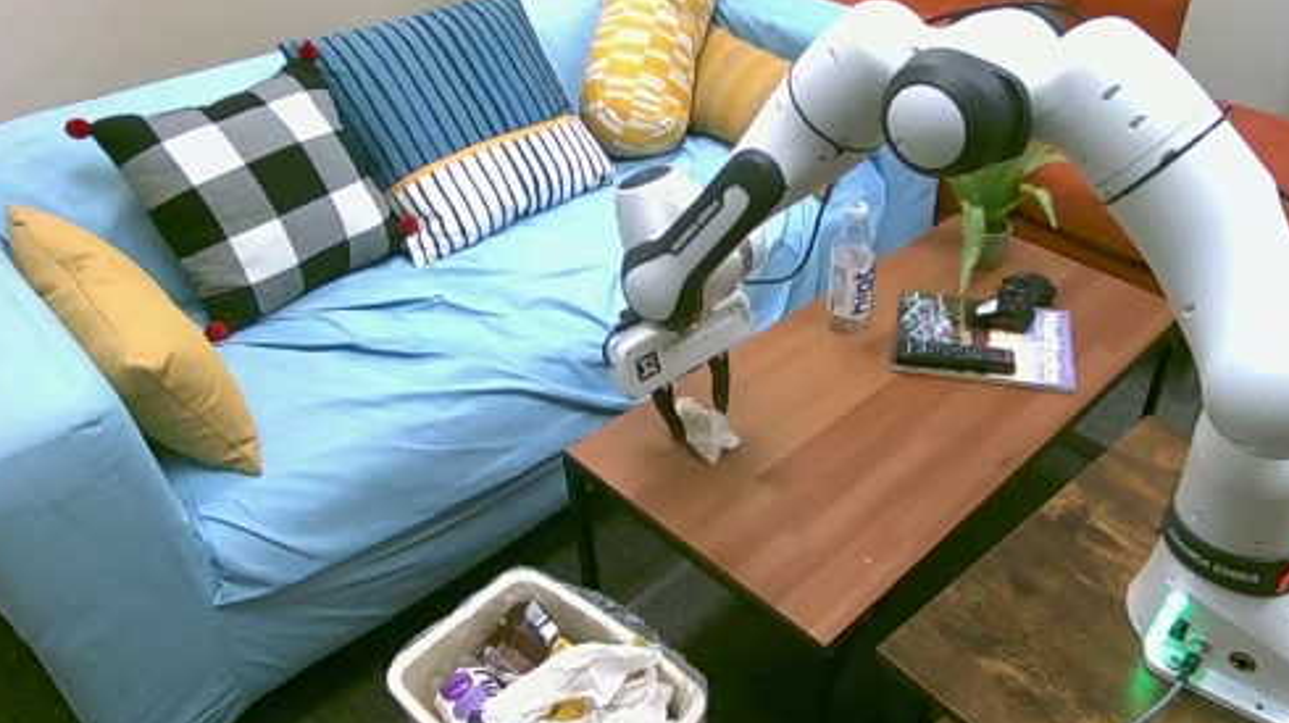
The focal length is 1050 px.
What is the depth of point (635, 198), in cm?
115.7
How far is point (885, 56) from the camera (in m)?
0.889
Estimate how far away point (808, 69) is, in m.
0.942
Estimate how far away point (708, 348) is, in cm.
129.7
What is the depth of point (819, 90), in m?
0.931
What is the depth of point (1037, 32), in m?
0.857
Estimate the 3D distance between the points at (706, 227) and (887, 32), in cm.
25.8
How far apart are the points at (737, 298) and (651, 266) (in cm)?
24.0
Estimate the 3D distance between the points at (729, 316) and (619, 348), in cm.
15.6
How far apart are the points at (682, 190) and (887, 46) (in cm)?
34.5
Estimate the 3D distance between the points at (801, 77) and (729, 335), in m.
0.438
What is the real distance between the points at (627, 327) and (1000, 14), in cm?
56.8
